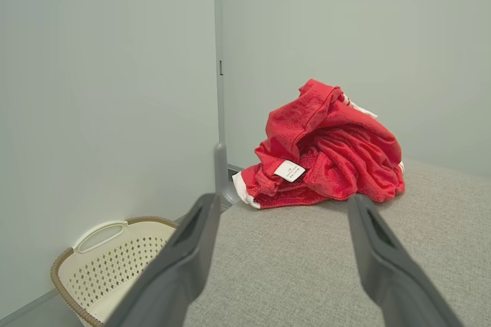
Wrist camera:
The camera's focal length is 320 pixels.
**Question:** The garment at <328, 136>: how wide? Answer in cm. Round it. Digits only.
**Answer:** 18

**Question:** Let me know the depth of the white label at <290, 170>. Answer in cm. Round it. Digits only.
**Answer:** 40

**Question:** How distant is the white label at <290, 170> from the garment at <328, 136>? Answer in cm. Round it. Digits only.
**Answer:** 7

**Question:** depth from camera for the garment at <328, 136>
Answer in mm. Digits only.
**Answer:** 419

